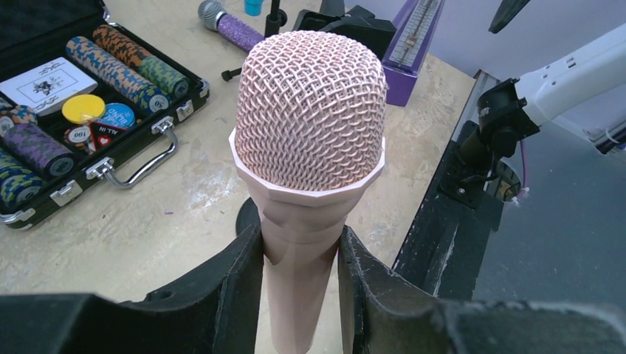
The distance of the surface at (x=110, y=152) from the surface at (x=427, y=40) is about fifty centimetres.
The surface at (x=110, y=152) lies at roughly thirty-nine centimetres from the camera.
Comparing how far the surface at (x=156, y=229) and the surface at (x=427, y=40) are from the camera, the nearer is the surface at (x=156, y=229).
